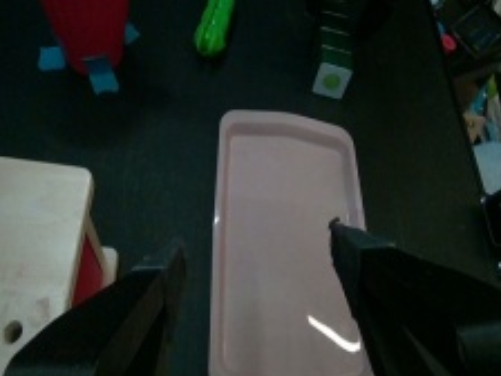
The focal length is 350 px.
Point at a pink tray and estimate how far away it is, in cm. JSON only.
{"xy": [285, 339], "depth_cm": 30.5}
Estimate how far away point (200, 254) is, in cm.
32.4
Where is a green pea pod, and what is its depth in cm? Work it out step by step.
Pixel: (211, 34)
Opposite edges: (204, 14), (228, 19)
Apparent span = sqrt((228 - 204)^2 + (19 - 14)^2) = 25 px
Actual span ≈ 2.7 cm
Distance = focal length * actual span / apparent span = 350 * 2.7 / 25 = 37.8 cm
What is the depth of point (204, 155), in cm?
36.4
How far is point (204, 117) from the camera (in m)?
0.381
